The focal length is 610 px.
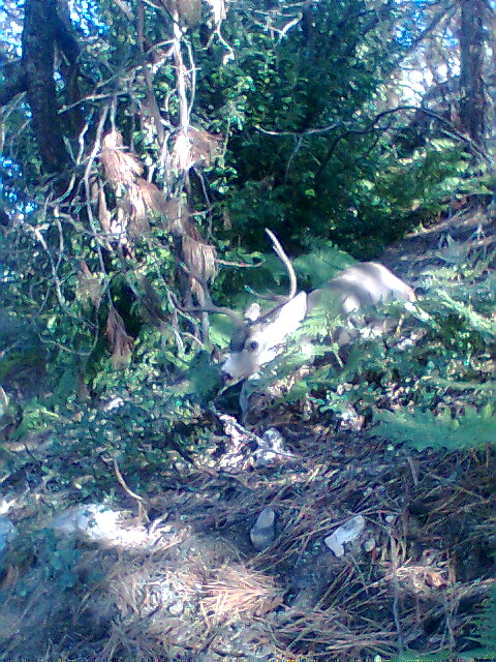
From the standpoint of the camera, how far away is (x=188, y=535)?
3092mm

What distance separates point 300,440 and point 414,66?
16.3 feet

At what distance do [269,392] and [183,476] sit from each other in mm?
724

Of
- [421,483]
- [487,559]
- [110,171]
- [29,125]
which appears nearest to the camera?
[487,559]

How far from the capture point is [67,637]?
2.61 m

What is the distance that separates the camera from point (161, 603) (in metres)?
2.71

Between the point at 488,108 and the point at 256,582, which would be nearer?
the point at 256,582

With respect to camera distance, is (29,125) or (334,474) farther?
(29,125)

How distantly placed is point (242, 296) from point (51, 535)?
2640 mm

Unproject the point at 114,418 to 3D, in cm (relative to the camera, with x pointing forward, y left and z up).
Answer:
(374, 82, -53)

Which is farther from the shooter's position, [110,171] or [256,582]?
[110,171]

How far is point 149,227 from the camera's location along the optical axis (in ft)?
15.5

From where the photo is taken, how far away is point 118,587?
2.79 metres

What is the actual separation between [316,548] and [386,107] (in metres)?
4.99

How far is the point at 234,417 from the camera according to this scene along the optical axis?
3.91m

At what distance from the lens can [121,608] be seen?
270 centimetres

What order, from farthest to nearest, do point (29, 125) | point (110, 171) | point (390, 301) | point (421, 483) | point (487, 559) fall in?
point (29, 125) > point (110, 171) > point (390, 301) > point (421, 483) > point (487, 559)

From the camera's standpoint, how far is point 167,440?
3.83 meters

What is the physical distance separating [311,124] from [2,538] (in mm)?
4377

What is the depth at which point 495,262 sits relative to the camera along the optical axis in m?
4.09

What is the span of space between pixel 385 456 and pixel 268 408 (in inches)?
37.1

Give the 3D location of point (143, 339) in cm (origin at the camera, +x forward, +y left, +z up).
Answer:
(495, 85, -7)

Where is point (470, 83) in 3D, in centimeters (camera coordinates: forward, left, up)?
(527, -192, 213)
